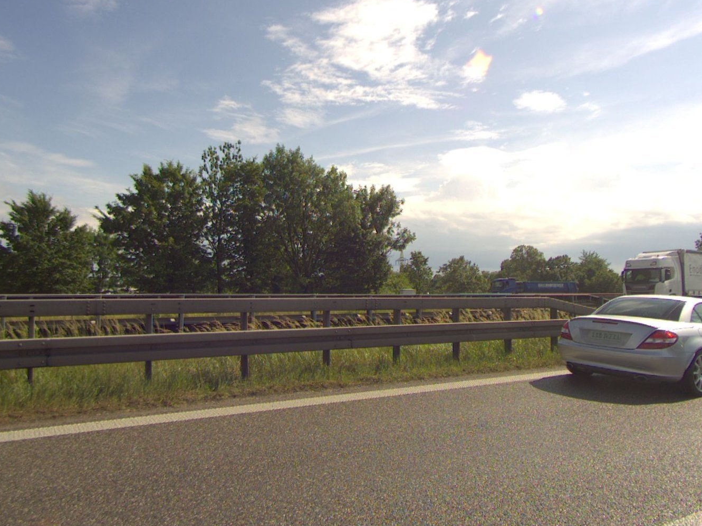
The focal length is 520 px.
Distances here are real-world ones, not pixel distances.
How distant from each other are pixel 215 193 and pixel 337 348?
2599 centimetres

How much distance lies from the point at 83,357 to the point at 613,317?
6.75 m

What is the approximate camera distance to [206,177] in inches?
1280

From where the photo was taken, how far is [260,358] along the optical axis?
300 inches

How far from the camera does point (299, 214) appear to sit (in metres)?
33.7

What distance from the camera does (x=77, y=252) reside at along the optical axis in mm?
33888

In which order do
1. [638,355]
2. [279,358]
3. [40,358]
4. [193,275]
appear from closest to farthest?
[40,358]
[638,355]
[279,358]
[193,275]

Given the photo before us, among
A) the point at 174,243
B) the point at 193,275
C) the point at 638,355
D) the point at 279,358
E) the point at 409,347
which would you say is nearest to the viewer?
the point at 638,355

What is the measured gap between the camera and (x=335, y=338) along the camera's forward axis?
754cm

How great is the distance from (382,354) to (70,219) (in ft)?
110

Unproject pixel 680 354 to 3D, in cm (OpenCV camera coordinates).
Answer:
(424, 114, 717)

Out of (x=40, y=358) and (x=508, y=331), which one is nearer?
(x=40, y=358)

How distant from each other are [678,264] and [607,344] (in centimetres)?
3507

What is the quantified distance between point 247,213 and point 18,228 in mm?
14815

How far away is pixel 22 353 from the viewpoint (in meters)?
5.26

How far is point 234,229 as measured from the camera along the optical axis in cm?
3123

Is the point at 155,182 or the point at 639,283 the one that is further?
the point at 639,283

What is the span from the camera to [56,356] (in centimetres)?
538

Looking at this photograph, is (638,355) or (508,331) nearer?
(638,355)

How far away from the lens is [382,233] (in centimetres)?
4089

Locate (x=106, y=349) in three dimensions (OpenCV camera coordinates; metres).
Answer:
(-2.81, 0.96, 5.72)

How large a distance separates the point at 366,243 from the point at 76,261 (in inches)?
793

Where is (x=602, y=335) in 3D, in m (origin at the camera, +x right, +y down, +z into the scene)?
(3.43, 0.96, 7.51)
